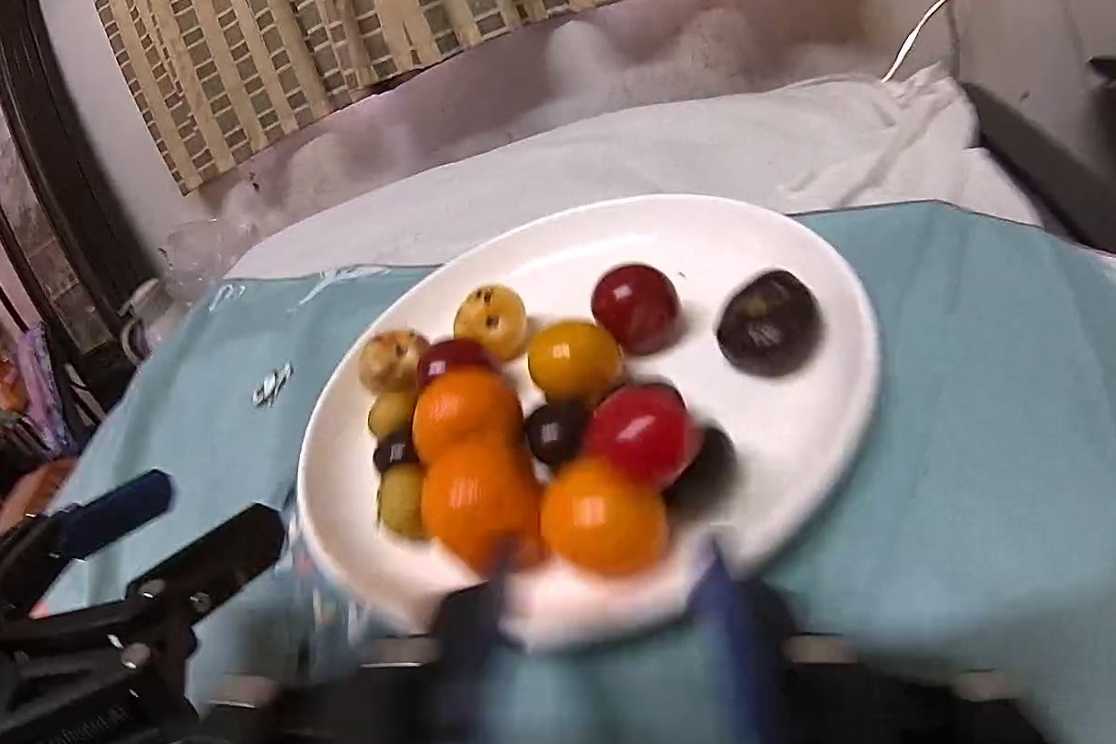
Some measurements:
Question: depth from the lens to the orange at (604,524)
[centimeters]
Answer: Depth: 16.0 centimeters.

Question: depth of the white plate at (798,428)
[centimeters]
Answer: Depth: 19.5 centimeters.

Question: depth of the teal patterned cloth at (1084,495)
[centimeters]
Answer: Depth: 12.8 centimeters.

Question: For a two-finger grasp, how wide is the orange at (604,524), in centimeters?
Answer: 4.0 centimeters, roughly.

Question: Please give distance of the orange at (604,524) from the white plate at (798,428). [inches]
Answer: roughly 3.2 inches

